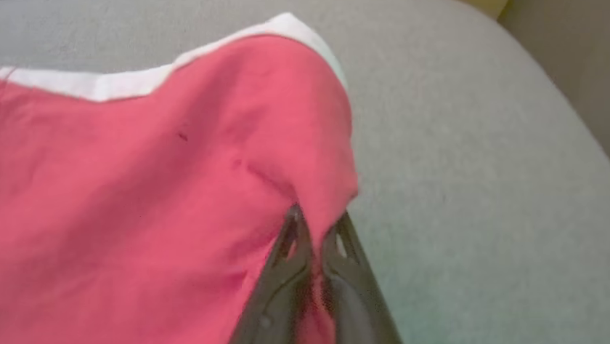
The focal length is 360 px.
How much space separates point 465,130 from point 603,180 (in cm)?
9.9

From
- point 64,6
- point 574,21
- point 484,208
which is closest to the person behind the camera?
point 484,208

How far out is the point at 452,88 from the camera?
10.61 inches

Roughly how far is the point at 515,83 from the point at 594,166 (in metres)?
0.086

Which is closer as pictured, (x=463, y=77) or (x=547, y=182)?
(x=547, y=182)

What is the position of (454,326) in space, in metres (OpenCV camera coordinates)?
(0.073, 0.075, 0.170)

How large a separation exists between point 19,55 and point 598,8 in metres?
0.589

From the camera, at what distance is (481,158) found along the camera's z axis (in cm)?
23.3

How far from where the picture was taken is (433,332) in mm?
167

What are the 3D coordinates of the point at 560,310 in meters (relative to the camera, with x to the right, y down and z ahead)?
(0.134, 0.073, 0.180)

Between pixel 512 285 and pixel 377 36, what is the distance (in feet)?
0.692

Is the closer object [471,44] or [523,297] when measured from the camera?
[523,297]

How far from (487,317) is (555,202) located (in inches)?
3.82

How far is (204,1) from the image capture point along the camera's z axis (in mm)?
306

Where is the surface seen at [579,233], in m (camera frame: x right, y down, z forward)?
(0.166, 0.037, 0.208)

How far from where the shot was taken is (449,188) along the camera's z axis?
21.7 cm

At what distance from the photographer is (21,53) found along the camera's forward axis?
239 millimetres

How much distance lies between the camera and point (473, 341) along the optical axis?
16.7 centimetres

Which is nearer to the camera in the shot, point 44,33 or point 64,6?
point 44,33

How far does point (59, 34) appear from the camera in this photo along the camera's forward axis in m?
0.257

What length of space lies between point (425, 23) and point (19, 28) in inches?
12.59

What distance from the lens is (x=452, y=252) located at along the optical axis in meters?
0.192

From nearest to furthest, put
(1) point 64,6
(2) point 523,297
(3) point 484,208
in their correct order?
(2) point 523,297, (3) point 484,208, (1) point 64,6
